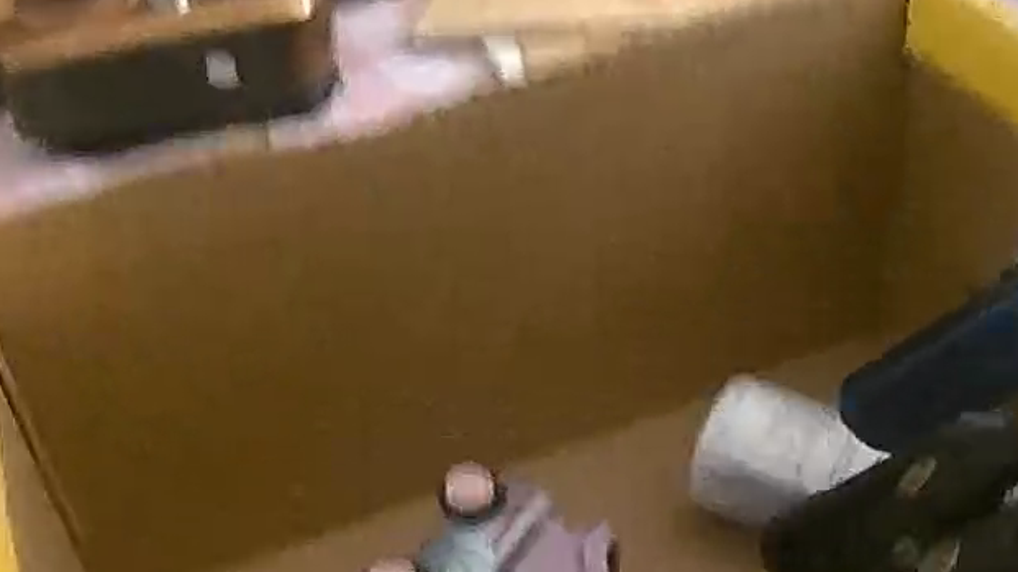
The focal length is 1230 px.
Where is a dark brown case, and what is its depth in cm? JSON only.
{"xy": [166, 56], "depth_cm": 43.3}
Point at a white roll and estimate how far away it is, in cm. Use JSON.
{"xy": [772, 449], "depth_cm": 28.6}
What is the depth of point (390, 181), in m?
0.254
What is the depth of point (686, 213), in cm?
29.8
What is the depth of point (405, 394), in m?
0.291
